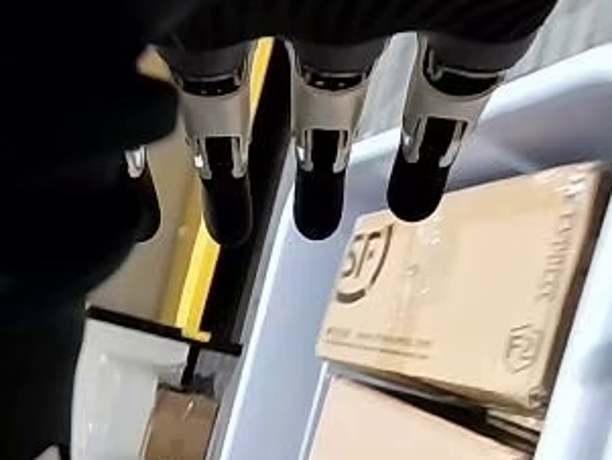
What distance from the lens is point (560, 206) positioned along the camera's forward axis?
32.7 centimetres

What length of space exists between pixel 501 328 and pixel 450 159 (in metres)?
0.206

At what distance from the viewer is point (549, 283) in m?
0.316

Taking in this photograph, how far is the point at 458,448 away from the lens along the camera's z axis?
15.12 inches

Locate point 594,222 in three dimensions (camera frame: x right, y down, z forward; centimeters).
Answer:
(13.8, -0.2, 31.5)

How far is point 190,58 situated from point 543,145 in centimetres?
26.3

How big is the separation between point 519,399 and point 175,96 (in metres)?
0.286

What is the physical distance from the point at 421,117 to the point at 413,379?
28.4 centimetres

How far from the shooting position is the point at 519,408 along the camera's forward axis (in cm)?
32.3

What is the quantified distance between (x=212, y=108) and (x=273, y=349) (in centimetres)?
42.2

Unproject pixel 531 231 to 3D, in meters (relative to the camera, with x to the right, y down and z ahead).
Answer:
(0.117, 0.002, 0.340)

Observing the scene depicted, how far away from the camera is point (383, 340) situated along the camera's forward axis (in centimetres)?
42.8

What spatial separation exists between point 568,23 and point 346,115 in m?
0.971

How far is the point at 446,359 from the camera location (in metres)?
0.364

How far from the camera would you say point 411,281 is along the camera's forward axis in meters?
0.418

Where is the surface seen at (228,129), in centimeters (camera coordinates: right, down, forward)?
(-1.7, -2.2, 14.9)

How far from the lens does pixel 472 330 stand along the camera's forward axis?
0.354 m

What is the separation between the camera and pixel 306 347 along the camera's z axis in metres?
0.546
